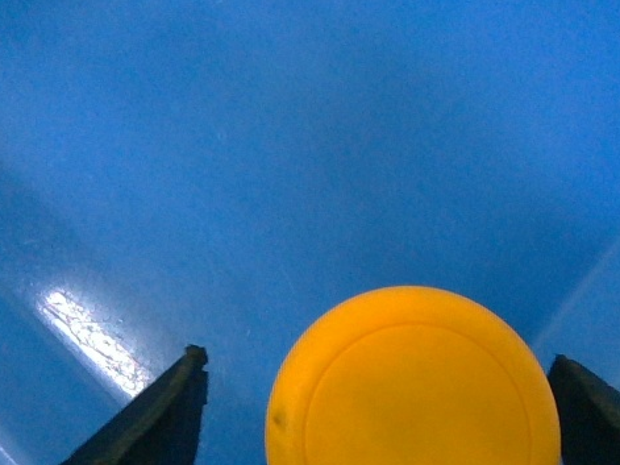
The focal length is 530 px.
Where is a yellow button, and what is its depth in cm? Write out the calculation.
Position in the image: (413, 420)
Edges: (266, 421), (557, 421)
Size in the image = 557 - 266 = 291 px
Real size ≈ 4.1 cm
Distance from the camera = focal length · real size / size in the image = 530 · 4.1 / 291 = 7.5 cm
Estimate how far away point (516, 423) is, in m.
0.071
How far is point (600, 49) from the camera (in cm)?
16.2
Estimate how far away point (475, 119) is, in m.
0.159
